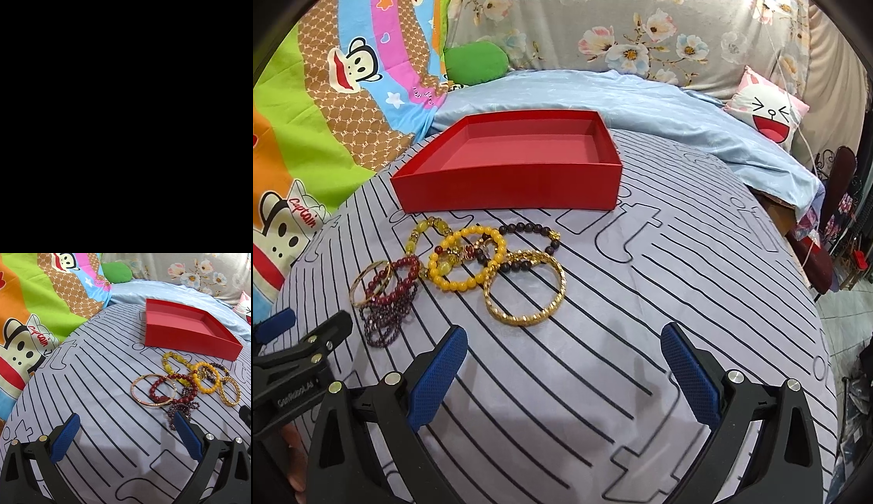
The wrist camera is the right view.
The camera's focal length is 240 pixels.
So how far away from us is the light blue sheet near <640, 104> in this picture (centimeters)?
50.8 cm
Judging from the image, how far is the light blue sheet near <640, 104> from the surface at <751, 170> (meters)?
0.331 m
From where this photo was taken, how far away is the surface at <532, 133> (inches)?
14.9 in
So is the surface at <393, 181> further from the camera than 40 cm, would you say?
no
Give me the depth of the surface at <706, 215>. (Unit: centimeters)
23.8 cm
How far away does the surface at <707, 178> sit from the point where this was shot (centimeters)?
30.3 cm
